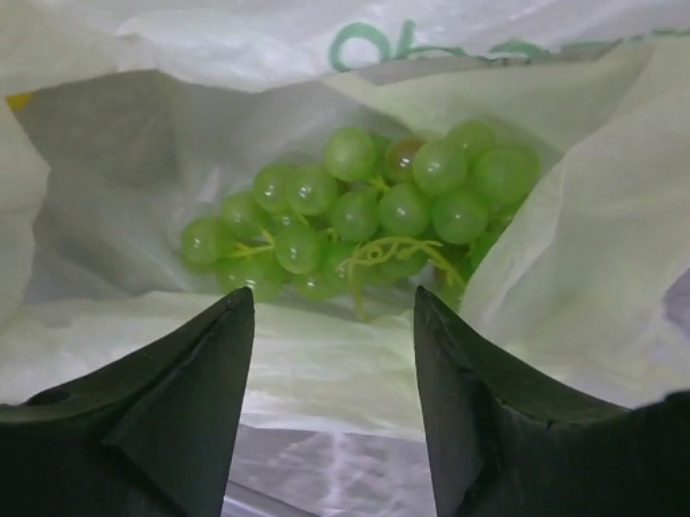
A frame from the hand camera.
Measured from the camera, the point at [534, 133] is 8 inches away.
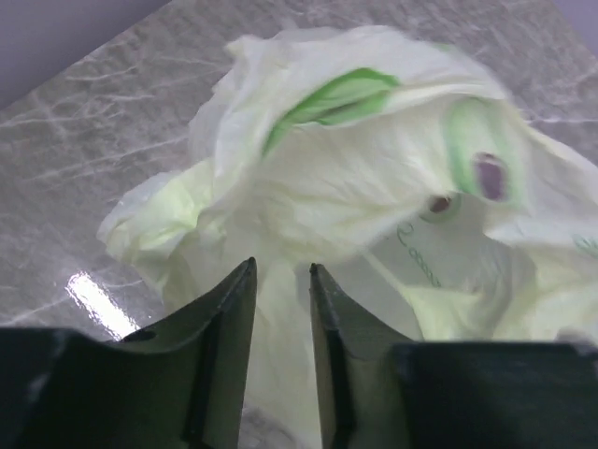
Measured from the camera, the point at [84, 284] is 11 inches away.
